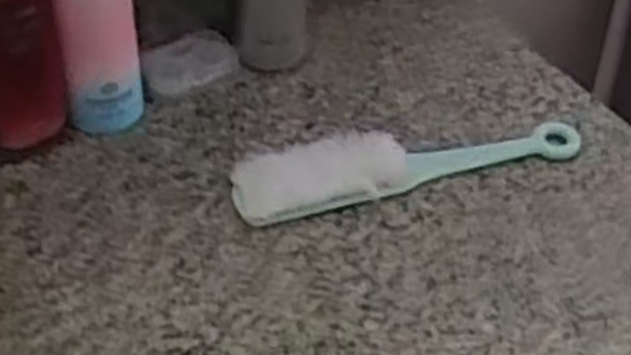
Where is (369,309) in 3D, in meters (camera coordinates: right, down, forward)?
(0.028, 0.066, 0.494)

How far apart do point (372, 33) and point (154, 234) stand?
22.9cm

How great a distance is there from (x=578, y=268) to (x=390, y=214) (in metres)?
0.106

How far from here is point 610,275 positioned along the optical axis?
51.2 cm

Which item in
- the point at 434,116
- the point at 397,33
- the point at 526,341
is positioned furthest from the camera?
the point at 397,33

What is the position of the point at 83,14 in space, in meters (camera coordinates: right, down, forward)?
(-0.123, -0.087, 0.533)

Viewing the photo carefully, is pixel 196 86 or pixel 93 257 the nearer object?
pixel 93 257

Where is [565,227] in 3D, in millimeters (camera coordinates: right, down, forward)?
(140, 28, 539)

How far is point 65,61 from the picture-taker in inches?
21.54

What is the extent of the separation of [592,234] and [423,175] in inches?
3.95

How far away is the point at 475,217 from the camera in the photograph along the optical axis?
543 mm

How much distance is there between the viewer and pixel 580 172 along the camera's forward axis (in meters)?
0.567

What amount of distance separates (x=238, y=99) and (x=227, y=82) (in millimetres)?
15

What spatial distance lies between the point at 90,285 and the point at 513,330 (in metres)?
0.213

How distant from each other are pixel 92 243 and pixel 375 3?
27.9 cm

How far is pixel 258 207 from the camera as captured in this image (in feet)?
1.744

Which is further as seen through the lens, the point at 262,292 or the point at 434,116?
the point at 434,116

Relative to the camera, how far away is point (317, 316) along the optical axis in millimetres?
491

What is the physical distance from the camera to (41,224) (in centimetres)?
53.4

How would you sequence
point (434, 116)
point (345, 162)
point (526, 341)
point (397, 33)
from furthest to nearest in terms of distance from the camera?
point (397, 33) > point (434, 116) > point (345, 162) > point (526, 341)

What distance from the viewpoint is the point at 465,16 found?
27.02 inches

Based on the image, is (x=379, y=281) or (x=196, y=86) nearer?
(x=379, y=281)

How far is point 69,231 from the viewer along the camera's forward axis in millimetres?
530
